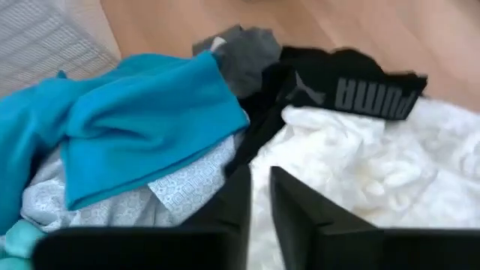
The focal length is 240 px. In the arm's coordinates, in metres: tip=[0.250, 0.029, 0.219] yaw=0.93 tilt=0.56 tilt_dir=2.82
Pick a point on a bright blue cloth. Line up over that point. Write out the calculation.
Bright blue cloth: pixel (136, 120)
Where the gripper would land: (281, 176)
Error right in the image ≈ -0.117 m
Error up in the image ≈ 0.048 m
Image right, in the arm's axes = (cos(yaw), sin(yaw)) = (cos(0.93), sin(0.93)) = (0.598, 0.802)
Image up, in the arm's axes = (-sin(yaw), cos(yaw)) = (-0.802, 0.598)
Move = error right · image right + error up · image up = -0.117 · (0.598, 0.802) + 0.048 · (-0.802, 0.598) = (-0.108, -0.065) m
New position = tip + move = (0.250, 0.029) + (-0.108, -0.065) = (0.142, -0.036) m
Distance to move = √((-0.108)² + (-0.065)²) = 0.126 m
Lined up before moving (within 0.02 m)? 0.126 ≥ 0.02, so no
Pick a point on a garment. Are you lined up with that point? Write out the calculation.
Garment: pixel (250, 49)
Where the gripper would land: (281, 176)
Error right in the image ≈ -0.039 m
Error up in the image ≈ 0.182 m
Image right, in the arm's axes = (cos(yaw), sin(yaw)) = (cos(0.93), sin(0.93)) = (0.598, 0.802)
Image up, in the arm's axes = (-sin(yaw), cos(yaw)) = (-0.802, 0.598)
Move = error right · image right + error up · image up = -0.039 · (0.598, 0.802) + 0.182 · (-0.802, 0.598) = (-0.169, 0.078) m
New position = tip + move = (0.250, 0.029) + (-0.169, 0.078) = (0.081, 0.107) m
Distance to move = √((-0.169)² + 0.078²) = 0.186 m
Lined up (within 0.02 m)? 0.186 ≥ 0.02, so no
